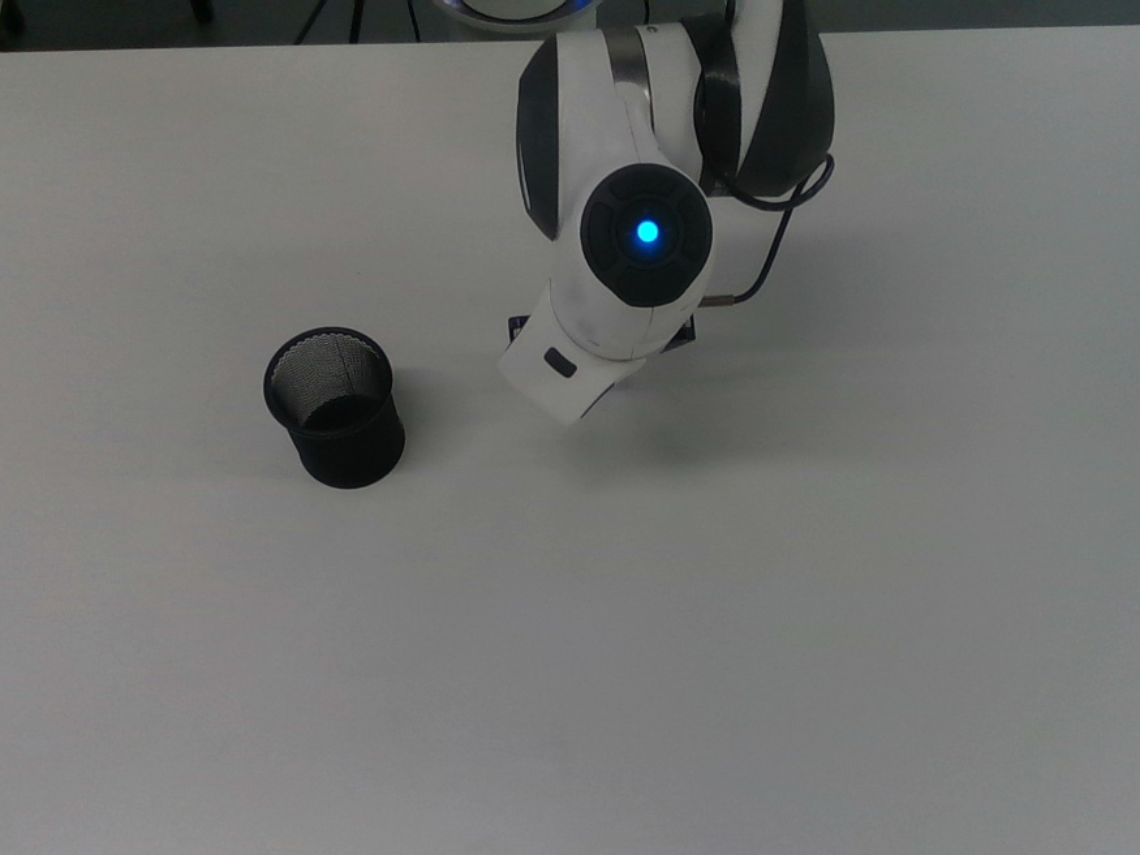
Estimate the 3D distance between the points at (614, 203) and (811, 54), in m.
0.15
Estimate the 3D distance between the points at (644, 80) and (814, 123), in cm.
9.9
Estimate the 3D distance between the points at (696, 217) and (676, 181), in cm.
2.0
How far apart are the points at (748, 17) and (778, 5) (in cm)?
1.8
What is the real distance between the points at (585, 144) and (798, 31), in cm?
13.8
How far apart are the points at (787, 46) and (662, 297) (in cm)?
16.3
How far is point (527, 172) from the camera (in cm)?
64.4
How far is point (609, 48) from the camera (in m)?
0.63
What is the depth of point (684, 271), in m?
0.60
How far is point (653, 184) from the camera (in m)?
0.59
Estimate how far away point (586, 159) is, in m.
0.60
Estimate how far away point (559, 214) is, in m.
0.62
